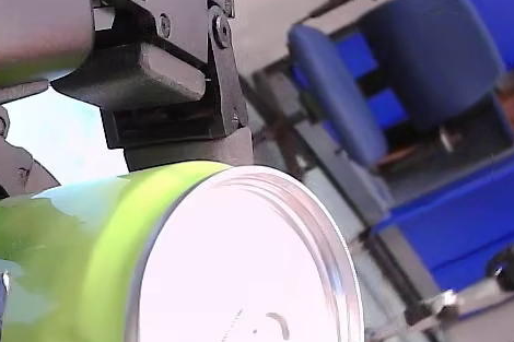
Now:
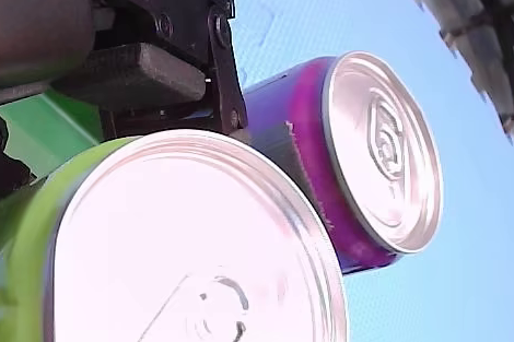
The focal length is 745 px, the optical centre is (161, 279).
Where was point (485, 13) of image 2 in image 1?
[266, 129]
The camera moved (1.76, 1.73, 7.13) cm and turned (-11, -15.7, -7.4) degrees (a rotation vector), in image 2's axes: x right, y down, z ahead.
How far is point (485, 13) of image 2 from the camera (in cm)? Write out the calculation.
Match in image 1: (266, 129)
Lens distortion: too large to triangulate
Depth by eye: about 179.8 cm
